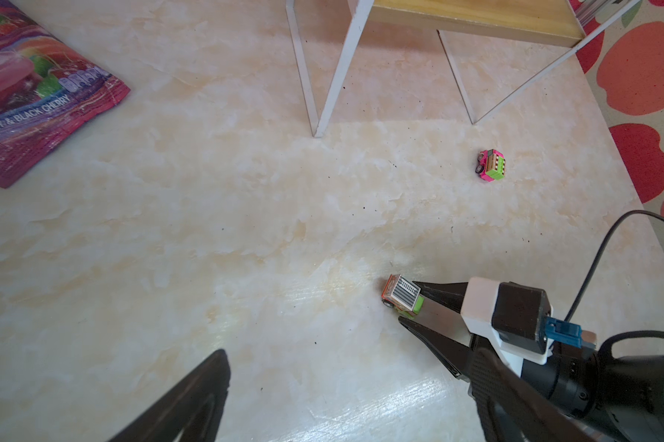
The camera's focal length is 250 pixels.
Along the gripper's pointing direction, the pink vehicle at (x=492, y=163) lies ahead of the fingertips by 30.6 cm.
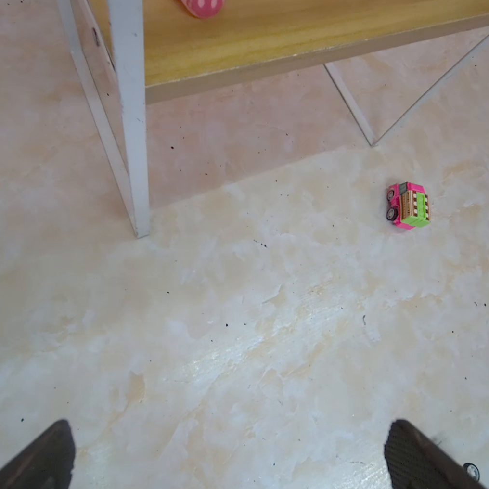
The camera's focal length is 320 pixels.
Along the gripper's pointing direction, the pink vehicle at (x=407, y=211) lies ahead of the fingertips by 24.4 cm.
